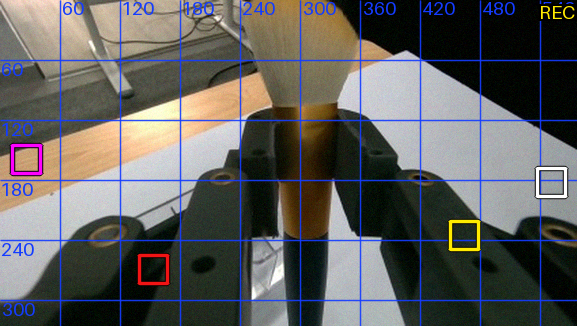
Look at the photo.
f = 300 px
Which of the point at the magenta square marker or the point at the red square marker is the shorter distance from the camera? the point at the red square marker
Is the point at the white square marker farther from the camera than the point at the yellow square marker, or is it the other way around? the point at the white square marker
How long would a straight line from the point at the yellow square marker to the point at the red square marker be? 6.8 centimeters
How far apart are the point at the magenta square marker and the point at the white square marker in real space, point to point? 64.3 centimeters
